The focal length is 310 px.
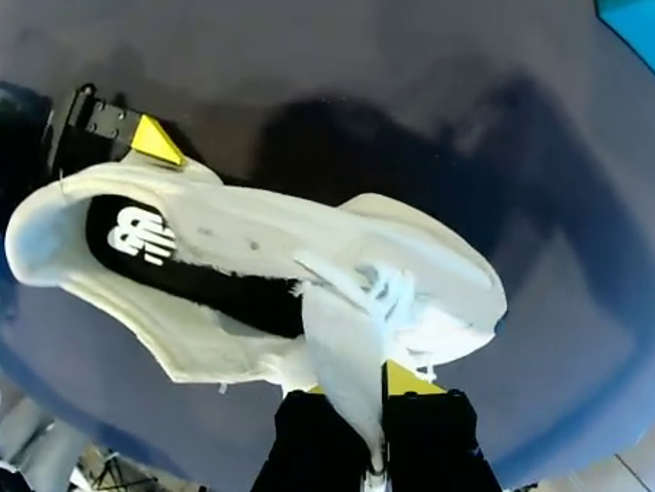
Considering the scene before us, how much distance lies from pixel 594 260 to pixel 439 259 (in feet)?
0.69

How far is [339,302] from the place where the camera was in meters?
0.11

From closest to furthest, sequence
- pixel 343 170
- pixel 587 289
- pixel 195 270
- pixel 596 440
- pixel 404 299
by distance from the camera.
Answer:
pixel 404 299, pixel 195 270, pixel 343 170, pixel 587 289, pixel 596 440

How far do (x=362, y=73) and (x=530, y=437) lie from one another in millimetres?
440

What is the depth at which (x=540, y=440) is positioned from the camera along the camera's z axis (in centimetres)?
27.4

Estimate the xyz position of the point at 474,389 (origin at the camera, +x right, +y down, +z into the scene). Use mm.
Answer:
(134, 137, 241)

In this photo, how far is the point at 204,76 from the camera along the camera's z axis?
176 mm

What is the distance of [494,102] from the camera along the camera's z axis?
0.18 m

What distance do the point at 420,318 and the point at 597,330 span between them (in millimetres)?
273

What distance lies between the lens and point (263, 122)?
0.19 meters

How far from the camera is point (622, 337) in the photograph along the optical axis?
0.782ft

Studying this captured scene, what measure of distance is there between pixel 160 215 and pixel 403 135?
0.528 feet

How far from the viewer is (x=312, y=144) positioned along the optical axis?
190 mm

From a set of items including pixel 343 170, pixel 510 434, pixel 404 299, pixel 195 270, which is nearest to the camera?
pixel 404 299

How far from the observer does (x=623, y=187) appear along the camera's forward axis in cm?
19.3

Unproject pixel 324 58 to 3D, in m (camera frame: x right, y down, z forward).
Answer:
(-0.006, -0.123, 0.175)

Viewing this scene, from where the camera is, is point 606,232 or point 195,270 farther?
point 606,232

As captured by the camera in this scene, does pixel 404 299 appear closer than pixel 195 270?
Yes

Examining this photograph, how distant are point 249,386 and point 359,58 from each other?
0.866ft

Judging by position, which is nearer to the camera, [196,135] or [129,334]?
[196,135]

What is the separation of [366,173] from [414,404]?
5.86 inches

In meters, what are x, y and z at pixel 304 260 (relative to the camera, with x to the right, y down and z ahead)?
(-0.009, 0.006, 0.119)

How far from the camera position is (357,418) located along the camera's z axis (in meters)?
0.08
